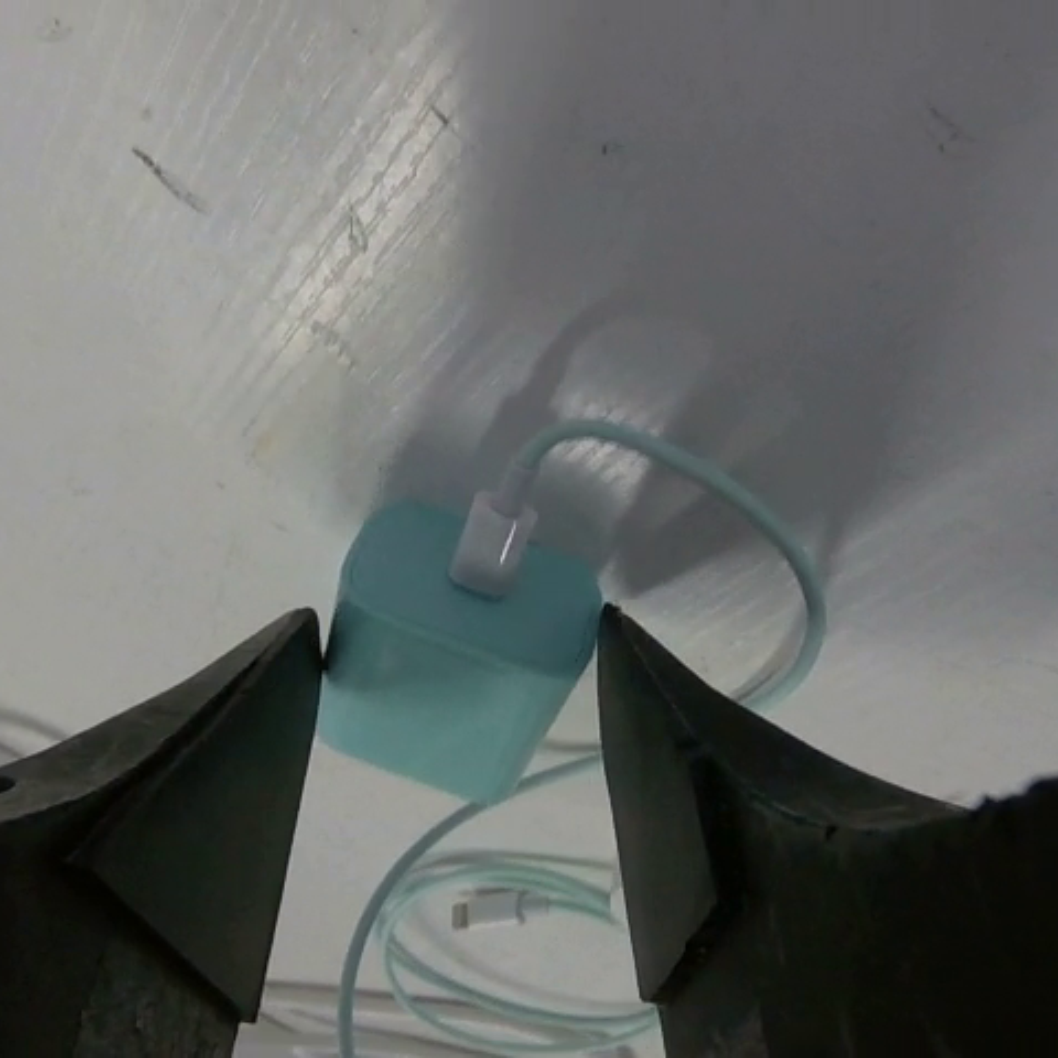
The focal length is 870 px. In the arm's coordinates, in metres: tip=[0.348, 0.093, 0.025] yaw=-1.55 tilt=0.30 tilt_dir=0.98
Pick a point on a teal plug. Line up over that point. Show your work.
Teal plug: at (448, 682)
Where the gripper would land: (456, 632)
Gap right in the image ≈ 0.002 m
Gap up in the image ≈ 0.002 m
Image right, in the arm's axes = (cos(yaw), sin(yaw)) = (cos(-1.55), sin(-1.55)) = (0.021, -1.000)
Image up, in the arm's axes = (-sin(yaw), cos(yaw)) = (1.000, 0.021)
Move = gap right × image right + gap up × image up = 0.002 × (0.021, -1.000) + 0.002 × (1.000, 0.021) = (0.002, -0.002) m
Target = tip + move = (0.348, 0.093) + (0.002, -0.002) = (0.350, 0.091) m
Length of the move = √(0.002² + (-0.002)²) = 0.003 m
Lined up to begin with (within 0.02 m)? 0.003 < 0.02, so yes
